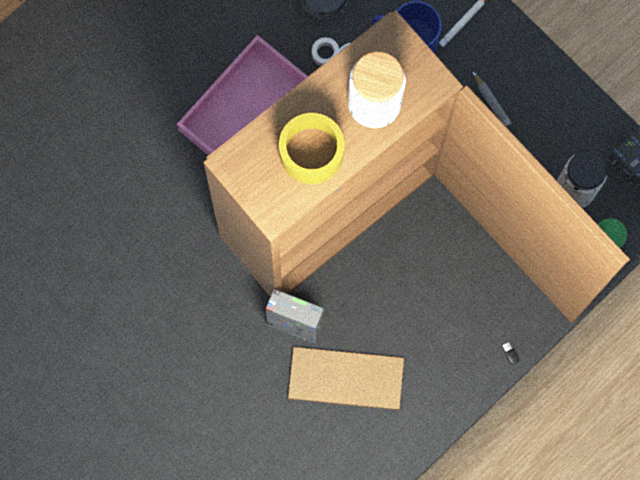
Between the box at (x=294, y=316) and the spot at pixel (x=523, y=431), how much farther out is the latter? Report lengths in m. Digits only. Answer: 0.77
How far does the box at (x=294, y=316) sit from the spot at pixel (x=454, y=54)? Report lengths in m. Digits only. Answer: 0.61
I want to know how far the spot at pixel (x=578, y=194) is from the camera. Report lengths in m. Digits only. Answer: 3.11
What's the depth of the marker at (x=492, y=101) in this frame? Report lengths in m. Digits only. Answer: 3.25
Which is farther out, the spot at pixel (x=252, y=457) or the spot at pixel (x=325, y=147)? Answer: spot at pixel (x=252, y=457)
